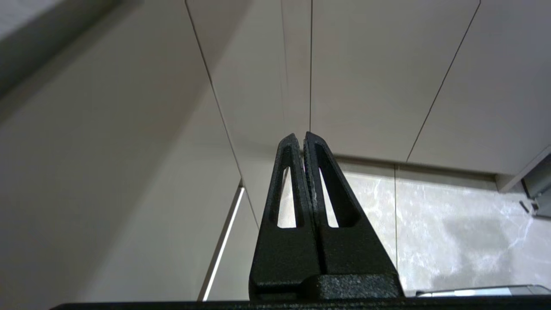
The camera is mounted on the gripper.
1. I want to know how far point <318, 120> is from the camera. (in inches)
34in
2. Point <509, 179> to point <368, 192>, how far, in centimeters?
43cm
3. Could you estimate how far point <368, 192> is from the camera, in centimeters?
97cm
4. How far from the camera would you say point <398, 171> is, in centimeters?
101cm
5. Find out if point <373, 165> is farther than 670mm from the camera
Yes
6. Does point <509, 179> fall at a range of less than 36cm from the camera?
No
